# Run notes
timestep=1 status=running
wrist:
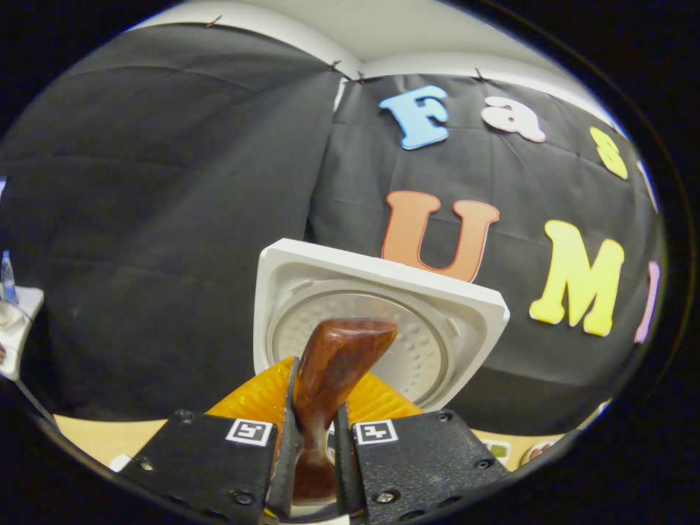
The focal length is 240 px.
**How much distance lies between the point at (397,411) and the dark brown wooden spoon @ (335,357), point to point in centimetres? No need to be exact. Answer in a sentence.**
A string stretched from the point at (397,411) to the dark brown wooden spoon @ (335,357) would measure 4 cm.

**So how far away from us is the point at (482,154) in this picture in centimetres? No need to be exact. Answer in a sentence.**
In this image, the depth of the point at (482,154) is roughly 58 cm.

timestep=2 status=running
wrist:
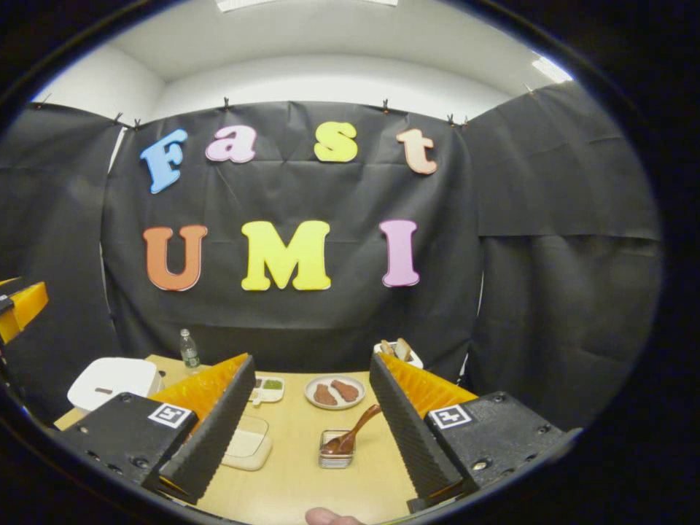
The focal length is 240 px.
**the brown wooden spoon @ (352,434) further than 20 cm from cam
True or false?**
True

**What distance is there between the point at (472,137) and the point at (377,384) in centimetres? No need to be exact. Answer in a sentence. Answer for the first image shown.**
As the crow flies, the point at (472,137) to the point at (377,384) is 83 cm.

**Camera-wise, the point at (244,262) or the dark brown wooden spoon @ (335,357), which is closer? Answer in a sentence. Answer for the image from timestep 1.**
Between the point at (244,262) and the dark brown wooden spoon @ (335,357), the lens is nearest to the dark brown wooden spoon @ (335,357).

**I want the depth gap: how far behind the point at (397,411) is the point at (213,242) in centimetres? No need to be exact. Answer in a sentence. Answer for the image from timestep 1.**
The distance from the camera to the point at (213,242) exceeds that to the point at (397,411) by 63 cm.

